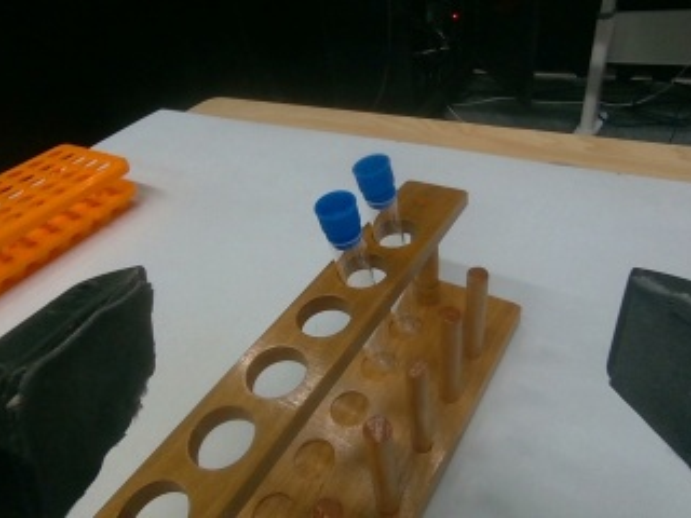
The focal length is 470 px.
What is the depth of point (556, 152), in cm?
45.0
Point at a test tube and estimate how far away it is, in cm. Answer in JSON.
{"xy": [337, 206], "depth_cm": 17.7}
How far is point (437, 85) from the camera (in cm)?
186.8
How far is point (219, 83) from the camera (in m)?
1.571
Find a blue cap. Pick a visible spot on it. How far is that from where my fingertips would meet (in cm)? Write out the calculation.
Where the fingertips would meet: pixel (368, 285), depth ≈ 11.2 cm
Blue cap: pixel (372, 169), depth ≈ 19.3 cm
Ahead = object depth − fingertip depth = 19.3 − 11.2 = 8.1 cm
Right of the fingertips ≈ 0.8 cm
Down from the fingertips ≈ -4.3 cm
Distance = √(ahead² + right² + down²) = √(8.1² + 0.8² + (-4.3)²) = 9.2 cm
